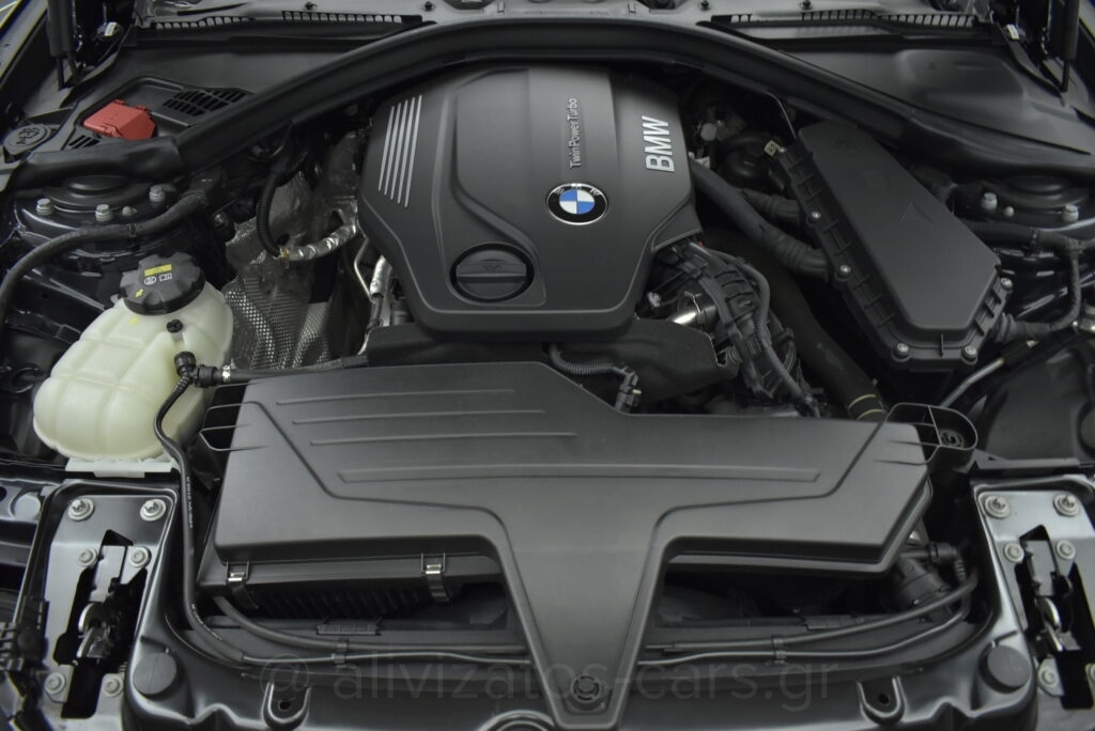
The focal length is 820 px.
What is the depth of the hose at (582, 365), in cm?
85.7
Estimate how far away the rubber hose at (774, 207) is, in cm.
99.6
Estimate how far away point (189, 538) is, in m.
0.73
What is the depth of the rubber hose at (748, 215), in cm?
98.5
